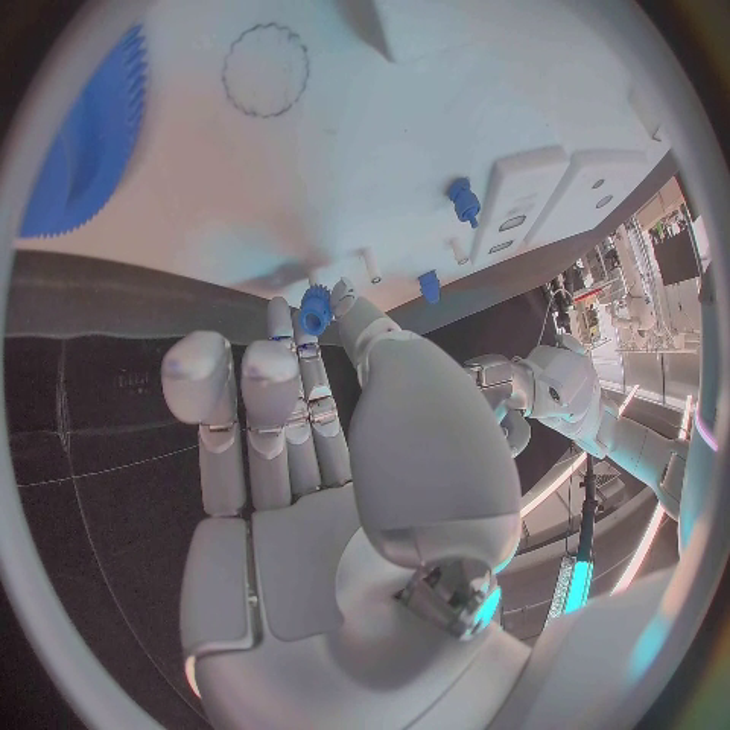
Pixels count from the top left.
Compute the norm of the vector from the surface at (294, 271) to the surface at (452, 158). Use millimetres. 110 mm.
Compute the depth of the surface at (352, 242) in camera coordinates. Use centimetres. 12 cm.
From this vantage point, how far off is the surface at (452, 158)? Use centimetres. 8 cm.
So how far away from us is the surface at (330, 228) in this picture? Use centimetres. 11 cm.
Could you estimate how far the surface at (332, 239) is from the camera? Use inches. 5 in.
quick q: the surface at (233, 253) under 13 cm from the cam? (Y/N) Y.
